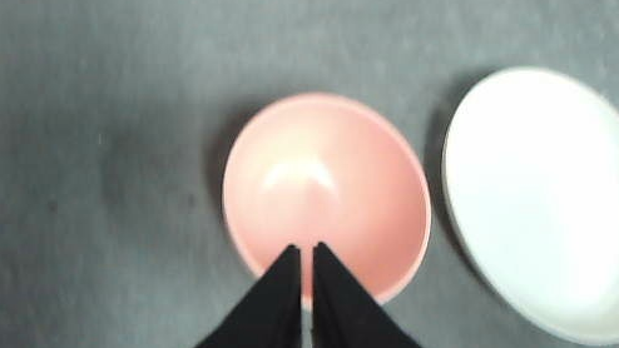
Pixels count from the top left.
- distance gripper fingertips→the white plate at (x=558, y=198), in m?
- 0.362 m
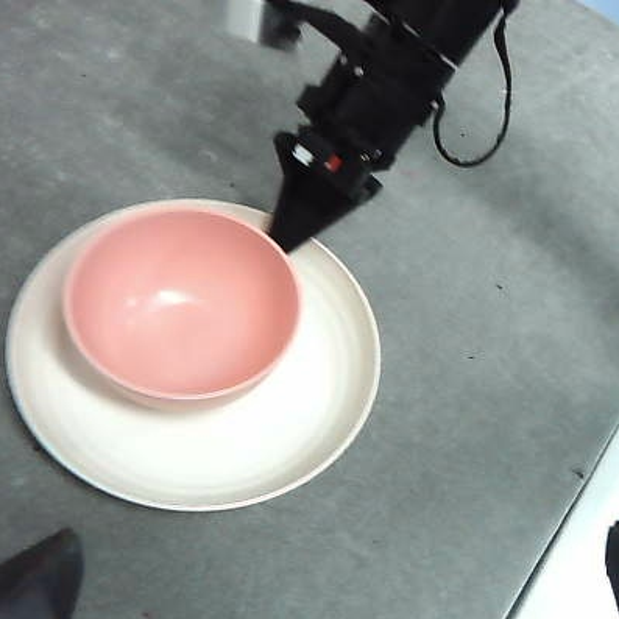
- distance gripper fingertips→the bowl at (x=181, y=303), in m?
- 0.353 m
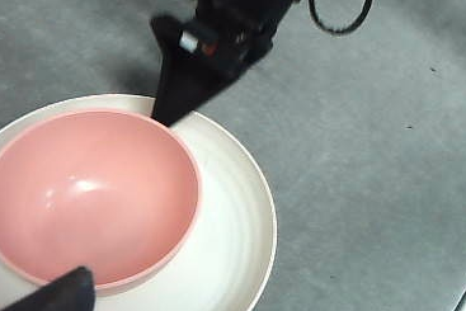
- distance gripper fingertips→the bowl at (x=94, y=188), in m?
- 0.302 m
